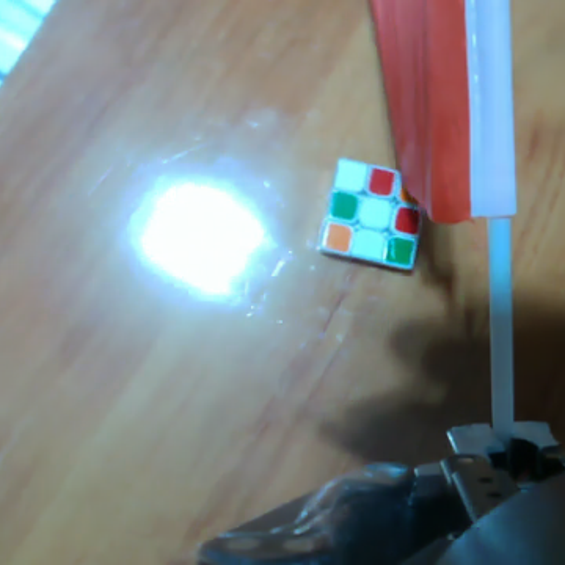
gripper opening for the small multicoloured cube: 0.054 m
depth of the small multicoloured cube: 0.411 m
